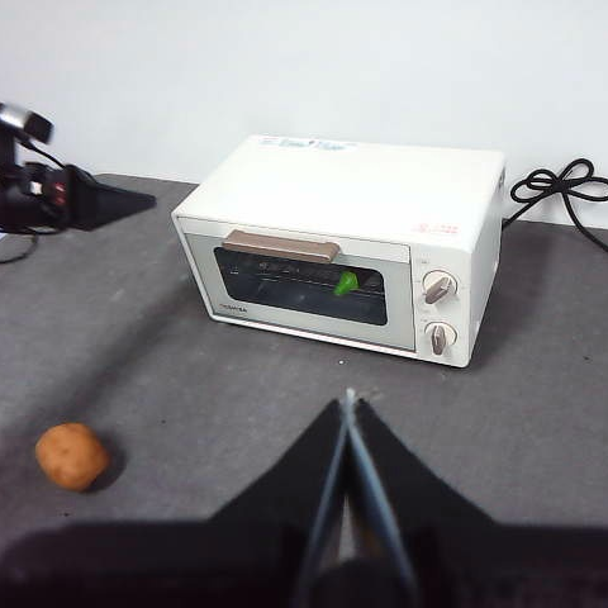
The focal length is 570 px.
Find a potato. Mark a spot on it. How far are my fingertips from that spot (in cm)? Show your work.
Where the fingertips would meet: pixel (349, 412), depth ≈ 13.4 cm
Potato: pixel (70, 452), depth ≈ 60.8 cm
Forward = object depth − fingertip depth = 60.8 − 13.4 = 47.4 cm
Right of the fingertips ≈ -29.6 cm
Down from the fingertips ≈ 13.4 cm
Straight-line distance = √(forward² + right² + down²) = √(47.4² + (-29.6)² + 13.4²) = 57.5 cm
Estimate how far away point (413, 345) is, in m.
0.688
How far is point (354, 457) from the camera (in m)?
0.108
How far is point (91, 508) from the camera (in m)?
0.614
